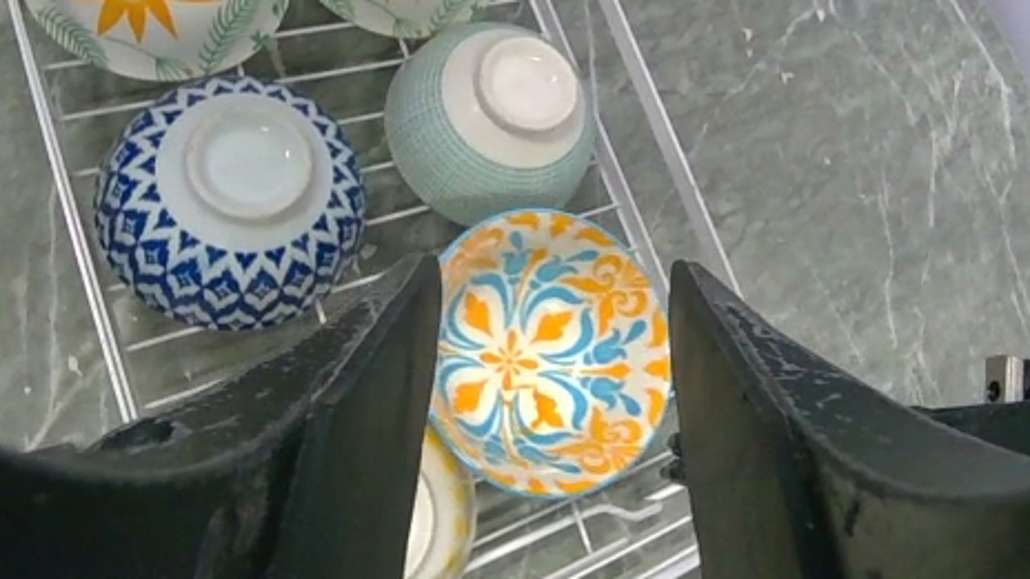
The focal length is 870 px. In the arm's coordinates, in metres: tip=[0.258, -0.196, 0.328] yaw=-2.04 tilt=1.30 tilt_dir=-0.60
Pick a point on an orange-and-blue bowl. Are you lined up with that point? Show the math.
Orange-and-blue bowl: at (551, 360)
Spot straight below the gripper: (295, 439)
Offset right in the image ~ 0.096 m
Offset up in the image ~ 0.032 m
Image right, in the arm's axes = (cos(yaw), sin(yaw)) = (cos(-2.04), sin(-2.04)) = (-0.452, -0.892)
Image up, in the arm's axes = (-sin(yaw), cos(yaw)) = (0.892, -0.452)
Move = offset right * image right + offset up * image up = 0.096 * (-0.452, -0.892) + 0.032 * (0.892, -0.452) = (-0.015, -0.100) m
Goal = tip + move = (0.258, -0.196) + (-0.015, -0.100) = (0.243, -0.296) m
Length of the move = sqrt((-0.015)**2 + (-0.100)**2) = 0.101 m
Lined up (within 0.02 m)? 0.101 >= 0.02, so no
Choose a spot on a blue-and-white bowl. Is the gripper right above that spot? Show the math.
Blue-and-white bowl: at (231, 198)
Spot straight below the gripper: (295, 439)
Offset right in the image ~ -0.048 m
Offset up in the image ~ 0.080 m
Image right, in the arm's axes = (cos(yaw), sin(yaw)) = (cos(-2.04), sin(-2.04)) = (-0.452, -0.892)
Image up, in the arm's axes = (-sin(yaw), cos(yaw)) = (0.892, -0.452)
Move = offset right * image right + offset up * image up = -0.048 * (-0.452, -0.892) + 0.080 * (0.892, -0.452) = (0.093, 0.007) m
Goal = tip + move = (0.258, -0.196) + (0.093, 0.007) = (0.351, -0.189) m
Length of the move = sqrt(0.093**2 + 0.007**2) = 0.093 m
Lined up (within 0.02 m)? 0.093 >= 0.02, so no
